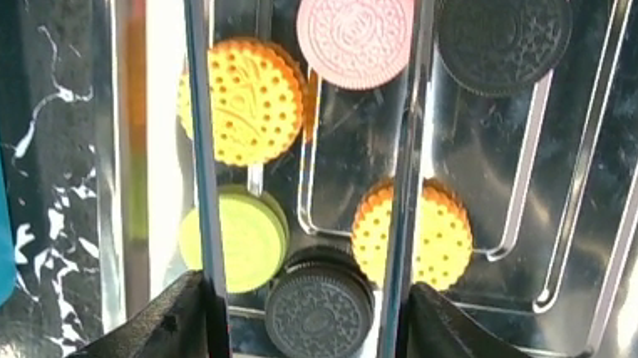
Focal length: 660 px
> In a mirrored, selfie-style preview of this shot, which way from the orange cookie @ (257, 82) is the pink cookie @ (357, 10): right or left?
Left.
> Which is nearer the right edge of the frame, the orange cookie @ (257, 82) or the pink cookie @ (357, 10)?
The pink cookie.
